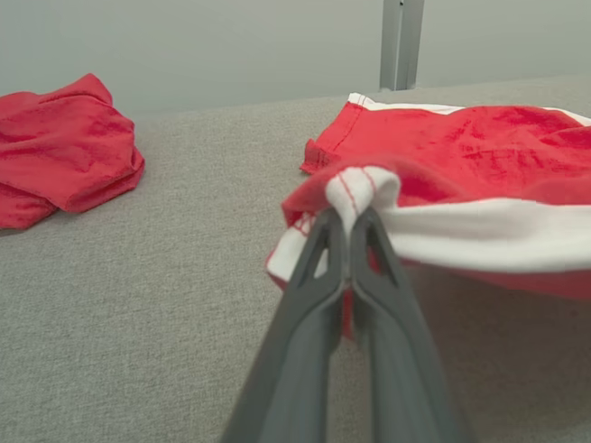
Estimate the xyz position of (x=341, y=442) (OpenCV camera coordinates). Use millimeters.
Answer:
(20, 95, 192)

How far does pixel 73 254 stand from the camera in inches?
11.56

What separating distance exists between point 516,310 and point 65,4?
0.731 meters

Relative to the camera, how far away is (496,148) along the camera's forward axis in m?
0.336

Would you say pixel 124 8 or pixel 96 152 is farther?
pixel 124 8

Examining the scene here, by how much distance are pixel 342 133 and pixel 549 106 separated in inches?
9.21

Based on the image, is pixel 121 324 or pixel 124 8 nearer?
pixel 121 324

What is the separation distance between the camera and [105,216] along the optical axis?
32.1cm

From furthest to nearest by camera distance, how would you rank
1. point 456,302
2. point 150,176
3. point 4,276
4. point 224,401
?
point 150,176 → point 4,276 → point 456,302 → point 224,401

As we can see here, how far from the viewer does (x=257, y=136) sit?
0.406 meters

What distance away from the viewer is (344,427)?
0.649 feet

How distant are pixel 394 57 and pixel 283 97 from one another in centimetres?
22.2

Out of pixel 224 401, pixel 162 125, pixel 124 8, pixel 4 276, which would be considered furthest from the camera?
pixel 124 8

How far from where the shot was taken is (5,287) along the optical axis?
27.6 centimetres

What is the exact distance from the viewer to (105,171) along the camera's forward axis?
324 millimetres

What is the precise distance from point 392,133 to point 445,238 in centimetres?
27.9

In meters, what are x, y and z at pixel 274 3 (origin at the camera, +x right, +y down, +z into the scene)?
(-0.034, -0.357, 0.705)

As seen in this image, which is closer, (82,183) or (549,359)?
(549,359)

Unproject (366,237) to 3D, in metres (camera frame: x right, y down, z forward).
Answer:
(0.015, 0.003, 0.094)

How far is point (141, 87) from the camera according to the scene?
0.751 meters

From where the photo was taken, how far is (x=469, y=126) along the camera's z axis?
371 millimetres

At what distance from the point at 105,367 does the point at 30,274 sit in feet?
0.312

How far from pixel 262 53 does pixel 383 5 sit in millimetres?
226
